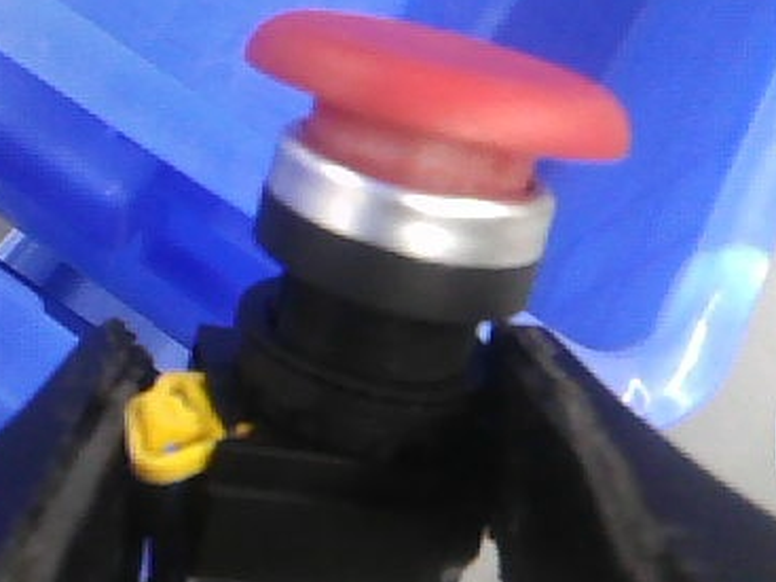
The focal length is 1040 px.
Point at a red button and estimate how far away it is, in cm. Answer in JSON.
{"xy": [423, 108], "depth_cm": 10.0}
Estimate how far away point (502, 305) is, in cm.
10.5
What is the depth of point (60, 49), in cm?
19.2
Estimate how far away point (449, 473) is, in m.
0.091
